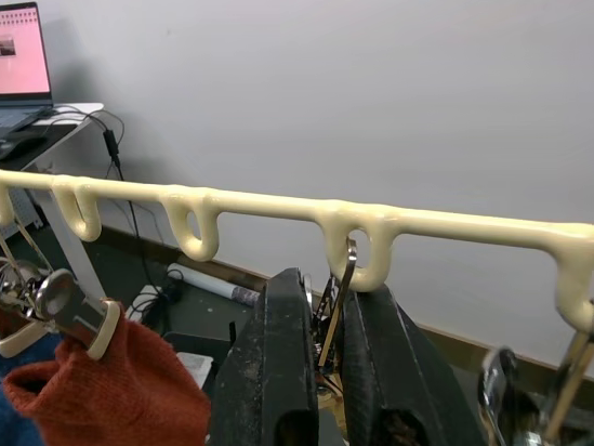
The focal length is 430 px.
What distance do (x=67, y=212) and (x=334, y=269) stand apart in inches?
3.02

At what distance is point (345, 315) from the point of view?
8.5 centimetres

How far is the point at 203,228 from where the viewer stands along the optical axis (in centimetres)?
9.9

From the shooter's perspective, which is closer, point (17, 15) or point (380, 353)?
point (380, 353)

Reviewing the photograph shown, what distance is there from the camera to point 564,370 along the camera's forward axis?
103 mm

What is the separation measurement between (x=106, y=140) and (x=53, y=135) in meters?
0.111

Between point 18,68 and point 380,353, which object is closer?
point 380,353

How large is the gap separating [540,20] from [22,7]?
40.51 inches

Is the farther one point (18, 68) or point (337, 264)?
point (18, 68)

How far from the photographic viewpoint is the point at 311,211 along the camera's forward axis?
8.7 centimetres

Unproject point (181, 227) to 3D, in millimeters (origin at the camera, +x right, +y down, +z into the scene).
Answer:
(-29, 1, 105)

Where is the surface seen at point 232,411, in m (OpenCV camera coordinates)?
(-0.010, 0.028, 0.061)

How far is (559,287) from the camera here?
0.079 meters

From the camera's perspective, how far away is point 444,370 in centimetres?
6.7

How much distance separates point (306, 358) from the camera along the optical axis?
0.067 m

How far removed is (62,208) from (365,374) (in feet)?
0.303

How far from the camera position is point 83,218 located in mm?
113

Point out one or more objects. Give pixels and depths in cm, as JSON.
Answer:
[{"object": "metal clip", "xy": [335, 301], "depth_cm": 8.6}]
